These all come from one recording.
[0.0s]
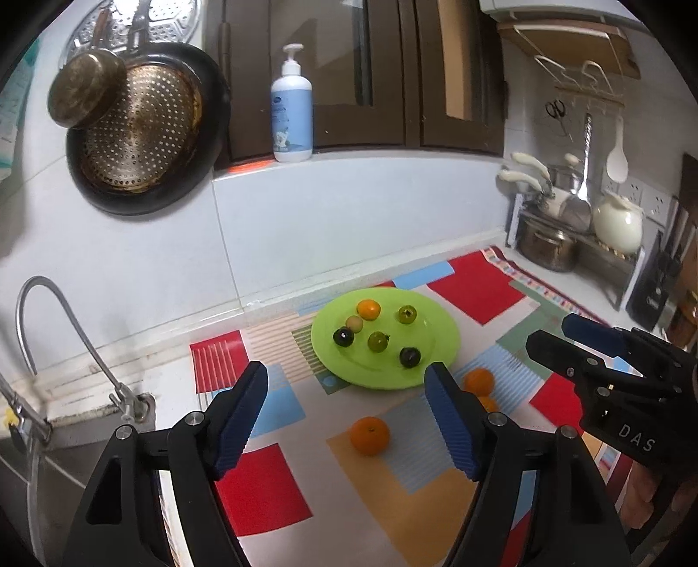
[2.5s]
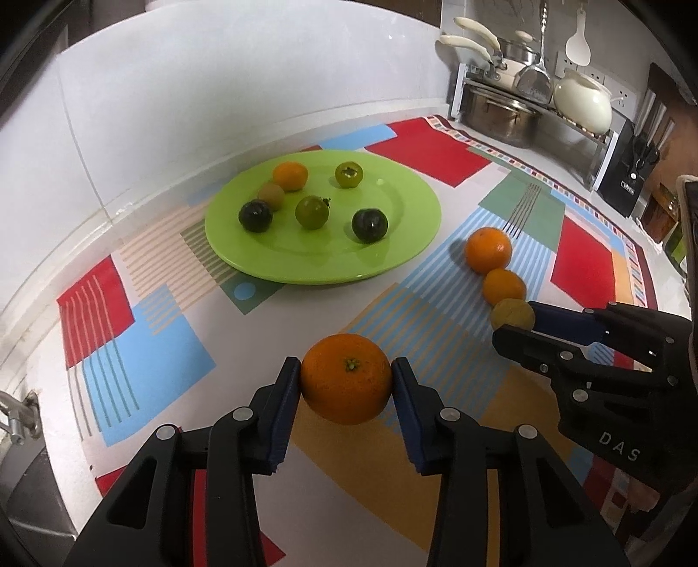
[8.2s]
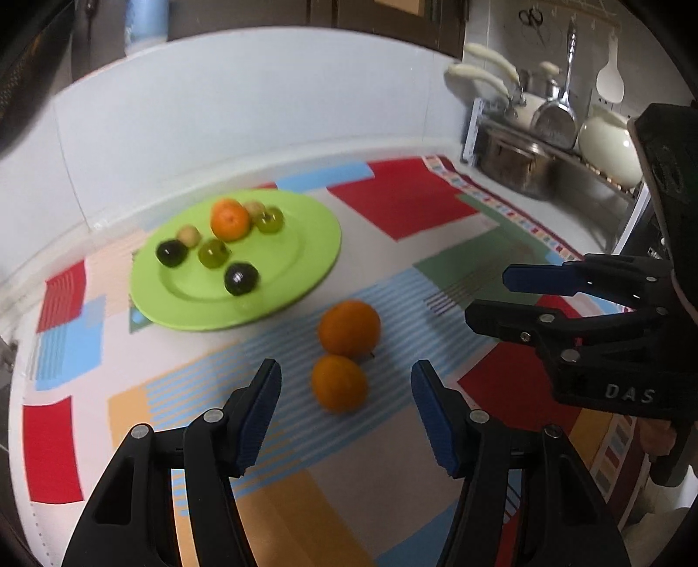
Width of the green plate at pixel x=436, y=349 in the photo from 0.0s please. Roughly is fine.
About 21cm across.
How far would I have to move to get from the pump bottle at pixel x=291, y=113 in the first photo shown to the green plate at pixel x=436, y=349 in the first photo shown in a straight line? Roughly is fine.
Straight line: 37cm.
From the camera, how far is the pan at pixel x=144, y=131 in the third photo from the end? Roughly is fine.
Depth: 18cm.
